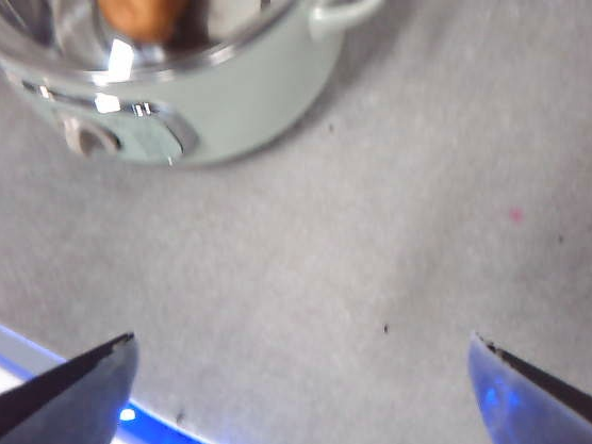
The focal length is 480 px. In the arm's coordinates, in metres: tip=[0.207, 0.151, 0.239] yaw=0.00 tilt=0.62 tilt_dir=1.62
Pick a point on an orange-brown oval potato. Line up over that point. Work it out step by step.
Orange-brown oval potato: at (145, 20)
Spot straight below the gripper: (319, 364)
Error right in the picture ≈ -0.114 m
Error up in the picture ≈ 0.216 m
Picture right, in the arm's axes = (cos(yaw), sin(yaw)) = (cos(0.00), sin(0.00)) = (1.000, 0.000)
Picture up, in the arm's axes = (-sin(yaw), cos(yaw)) = (0.000, 1.000)
Move = error right · picture right + error up · picture up = -0.114 · (1.000, 0.000) + 0.216 · (0.000, 1.000) = (-0.114, 0.216) m
New position = tip + move = (0.207, 0.151) + (-0.114, 0.216) = (0.093, 0.367) m
Length of the move = √((-0.114)² + 0.216²) = 0.244 m
Lined up before moving (within 0.02 m)? 0.244 ≥ 0.02, so no
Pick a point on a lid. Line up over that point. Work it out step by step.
Lid: at (99, 42)
Spot straight below the gripper: (319, 364)
Error right in the picture ≈ -0.151 m
Error up in the picture ≈ 0.212 m
Picture right, in the arm's axes = (cos(yaw), sin(yaw)) = (cos(0.00), sin(0.00)) = (1.000, 0.000)
Picture up, in the arm's axes = (-sin(yaw), cos(yaw)) = (0.000, 1.000)
Move = error right · picture right + error up · picture up = -0.151 · (1.000, 0.000) + 0.212 · (0.000, 1.000) = (-0.151, 0.212) m
New position = tip + move = (0.207, 0.151) + (-0.151, 0.212) = (0.056, 0.363) m
Length of the move = √((-0.151)² + 0.212²) = 0.260 m
Lined up before moving (within 0.02 m)? 0.260 ≥ 0.02, so no
